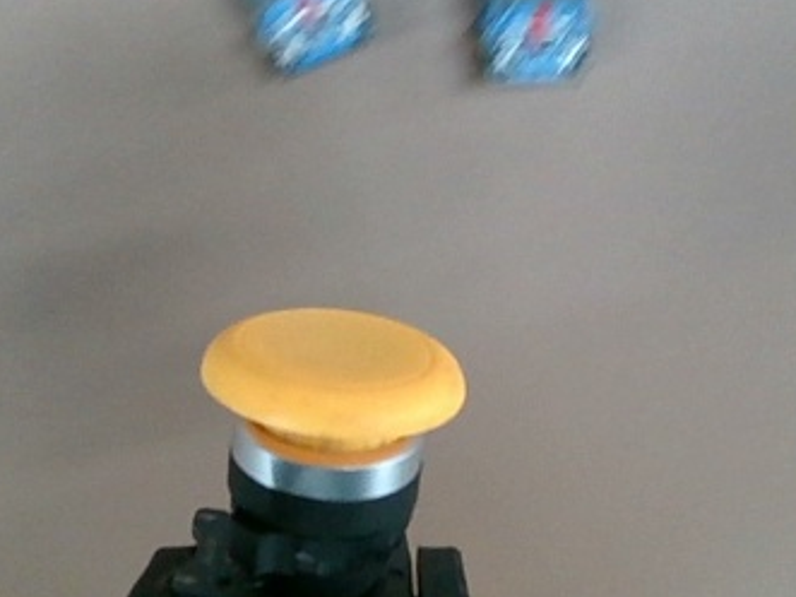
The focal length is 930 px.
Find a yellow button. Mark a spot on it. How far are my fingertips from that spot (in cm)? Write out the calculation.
Where the fingertips would meet: pixel (305, 595), depth ≈ 16.4 cm
Yellow button: pixel (330, 379), depth ≈ 13.6 cm
Forward = object depth − fingertip depth = 13.6 − 16.4 = -2.8 cm
Right of the fingertips ≈ 0.6 cm
Down from the fingertips ≈ -4.2 cm
Straight-line distance = √(forward² + right² + down²) = √((-2.8)² + 0.6² + (-4.2)²) = 5.1 cm
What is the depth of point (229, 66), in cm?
33.0
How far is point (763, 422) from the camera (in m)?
0.389
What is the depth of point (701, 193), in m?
0.355
